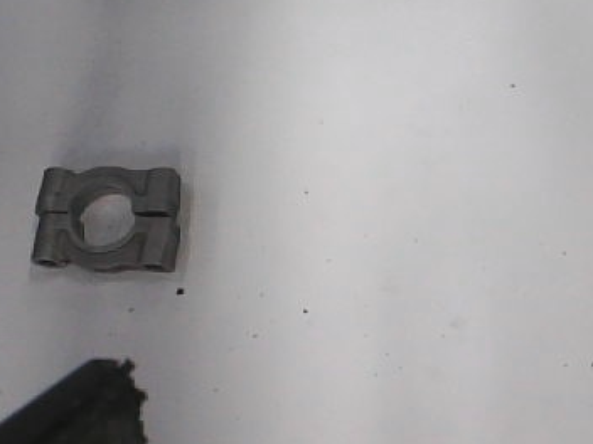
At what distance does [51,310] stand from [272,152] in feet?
0.339

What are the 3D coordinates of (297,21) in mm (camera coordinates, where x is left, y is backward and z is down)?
(-1, -358, -87)

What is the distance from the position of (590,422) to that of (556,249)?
0.063 m

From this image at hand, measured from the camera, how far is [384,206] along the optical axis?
0.317 meters

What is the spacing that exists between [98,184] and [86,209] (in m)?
0.013

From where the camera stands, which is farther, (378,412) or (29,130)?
(29,130)

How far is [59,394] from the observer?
0.100m

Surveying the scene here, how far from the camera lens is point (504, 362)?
0.287 meters

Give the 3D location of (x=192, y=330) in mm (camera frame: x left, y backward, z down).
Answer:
(38, -312, 40)

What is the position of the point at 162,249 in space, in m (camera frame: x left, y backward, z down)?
(0.049, -0.314, 0.010)

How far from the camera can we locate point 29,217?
342mm

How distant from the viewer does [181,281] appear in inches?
12.61

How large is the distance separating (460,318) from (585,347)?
4.5 centimetres

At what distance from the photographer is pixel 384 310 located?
0.990 feet

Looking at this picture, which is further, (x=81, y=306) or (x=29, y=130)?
(x=29, y=130)

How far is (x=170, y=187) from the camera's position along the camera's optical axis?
1.063ft

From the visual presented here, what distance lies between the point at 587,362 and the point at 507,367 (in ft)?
0.090

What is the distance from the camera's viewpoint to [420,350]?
11.57 inches

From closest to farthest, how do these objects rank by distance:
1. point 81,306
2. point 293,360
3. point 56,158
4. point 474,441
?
point 474,441, point 293,360, point 81,306, point 56,158

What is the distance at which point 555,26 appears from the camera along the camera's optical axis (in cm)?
33.4

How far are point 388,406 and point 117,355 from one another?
10.2 cm

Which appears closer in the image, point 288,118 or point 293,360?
point 293,360

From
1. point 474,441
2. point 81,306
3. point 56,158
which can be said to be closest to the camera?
point 474,441
